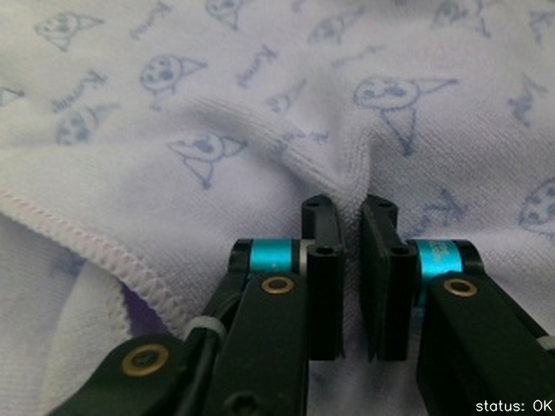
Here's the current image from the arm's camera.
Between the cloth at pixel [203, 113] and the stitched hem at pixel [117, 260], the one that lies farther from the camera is the cloth.
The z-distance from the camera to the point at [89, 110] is 16.1 centimeters.
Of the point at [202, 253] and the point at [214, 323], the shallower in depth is the point at [214, 323].
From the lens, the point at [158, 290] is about 9.2 centimeters away.
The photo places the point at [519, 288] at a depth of 9.0 centimeters.
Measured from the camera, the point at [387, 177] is 11.4 centimeters away.
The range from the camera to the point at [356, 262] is 10.3 centimeters.
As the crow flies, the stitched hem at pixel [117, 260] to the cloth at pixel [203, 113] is 6.8 centimeters.
